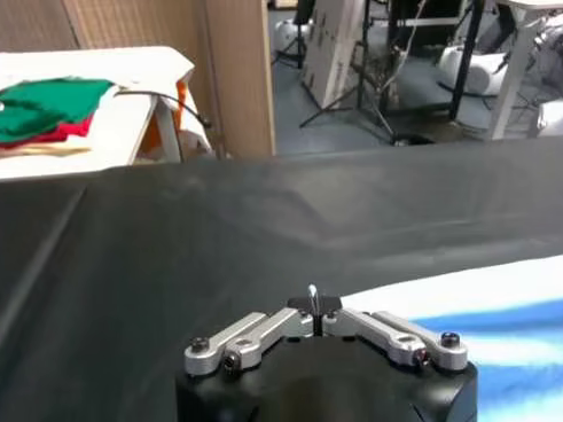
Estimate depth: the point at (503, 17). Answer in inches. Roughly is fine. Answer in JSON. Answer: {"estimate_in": 102}
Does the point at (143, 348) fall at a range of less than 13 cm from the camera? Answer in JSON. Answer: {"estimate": false}
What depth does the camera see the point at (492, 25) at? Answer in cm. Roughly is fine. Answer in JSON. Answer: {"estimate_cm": 266}
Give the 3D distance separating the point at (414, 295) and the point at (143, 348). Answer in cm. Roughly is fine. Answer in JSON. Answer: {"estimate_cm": 21}
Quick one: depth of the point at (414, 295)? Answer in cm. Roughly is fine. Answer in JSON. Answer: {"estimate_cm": 30}
